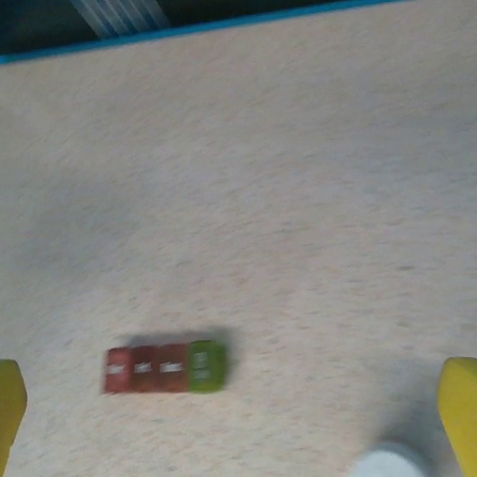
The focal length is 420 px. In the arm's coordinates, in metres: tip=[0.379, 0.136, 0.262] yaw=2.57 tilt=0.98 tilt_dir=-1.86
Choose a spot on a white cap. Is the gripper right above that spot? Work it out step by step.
White cap: pixel (390, 460)
Where the gripper would land: (362, 415)
Error right in the image: about 0.020 m
Error up in the image: about -0.024 m
Image right, in the arm's axes = (cos(yaw), sin(yaw)) = (cos(2.57), sin(2.57)) = (-0.841, 0.541)
Image up, in the arm's axes = (-sin(yaw), cos(yaw)) = (-0.541, -0.841)
Move = error right * image right + error up * image up = 0.020 * (-0.841, 0.541) + (-0.024) * (-0.541, -0.841) = (-0.004, 0.031) m
Goal = tip + move = (0.379, 0.136) + (-0.004, 0.031) = (0.375, 0.167) m
Length of the move = sqrt((-0.004)^2 + 0.031^2) = 0.031 m
Lined up (within 0.02 m)? 0.031 >= 0.02, so no
